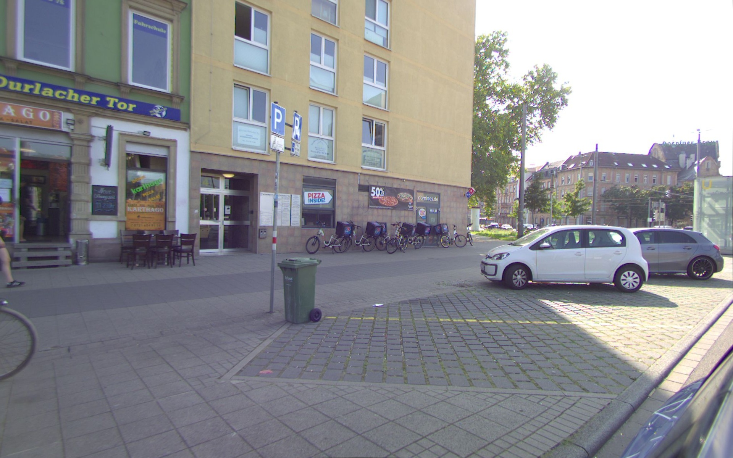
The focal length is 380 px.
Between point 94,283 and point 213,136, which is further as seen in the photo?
point 213,136

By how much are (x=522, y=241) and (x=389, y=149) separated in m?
9.11

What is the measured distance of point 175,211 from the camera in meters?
11.7

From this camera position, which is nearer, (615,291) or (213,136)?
(615,291)

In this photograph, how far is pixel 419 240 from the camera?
18.4m

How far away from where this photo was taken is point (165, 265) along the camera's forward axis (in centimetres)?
1017

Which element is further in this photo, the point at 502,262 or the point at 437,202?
the point at 437,202

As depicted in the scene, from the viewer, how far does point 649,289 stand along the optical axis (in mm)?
8477

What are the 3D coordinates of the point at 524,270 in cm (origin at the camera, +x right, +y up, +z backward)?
(377, -101, -876)

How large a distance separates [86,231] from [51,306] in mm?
5113

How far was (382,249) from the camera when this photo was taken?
1643 centimetres

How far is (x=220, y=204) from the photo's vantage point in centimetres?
1389

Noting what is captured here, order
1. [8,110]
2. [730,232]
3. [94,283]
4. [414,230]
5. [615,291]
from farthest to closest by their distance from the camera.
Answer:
[730,232] > [414,230] > [8,110] > [615,291] > [94,283]

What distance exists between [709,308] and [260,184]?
12.2 m

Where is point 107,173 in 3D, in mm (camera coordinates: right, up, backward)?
(-7125, 1387, -10623)

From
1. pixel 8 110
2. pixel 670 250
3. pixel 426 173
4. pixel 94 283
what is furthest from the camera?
pixel 426 173

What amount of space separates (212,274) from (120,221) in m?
3.94

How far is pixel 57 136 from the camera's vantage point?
1003 cm

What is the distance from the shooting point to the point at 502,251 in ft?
29.7

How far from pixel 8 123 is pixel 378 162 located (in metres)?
12.4

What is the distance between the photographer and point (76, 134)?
10009mm

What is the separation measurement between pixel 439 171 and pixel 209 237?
11794 mm

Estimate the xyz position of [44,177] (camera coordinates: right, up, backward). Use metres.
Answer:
(-11.09, 1.58, -13.24)
